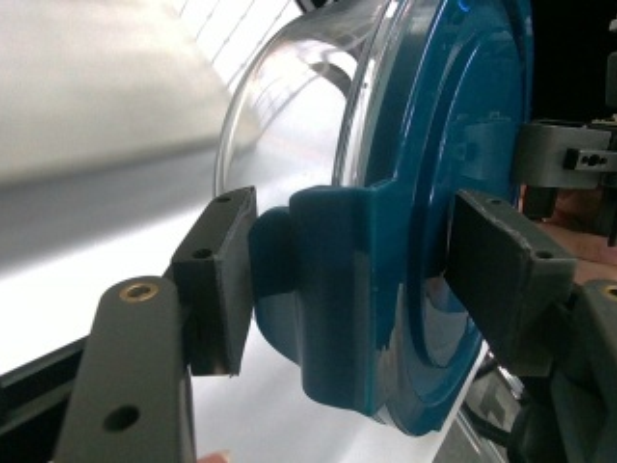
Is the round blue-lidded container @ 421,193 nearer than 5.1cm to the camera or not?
No.
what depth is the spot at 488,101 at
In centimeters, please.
13.1cm.
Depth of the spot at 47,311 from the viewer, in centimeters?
21.3cm.
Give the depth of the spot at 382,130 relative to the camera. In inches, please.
3.6in.
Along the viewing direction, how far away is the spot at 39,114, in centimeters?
24.1cm.
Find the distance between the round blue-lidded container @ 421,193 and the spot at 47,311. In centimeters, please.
19.9cm.
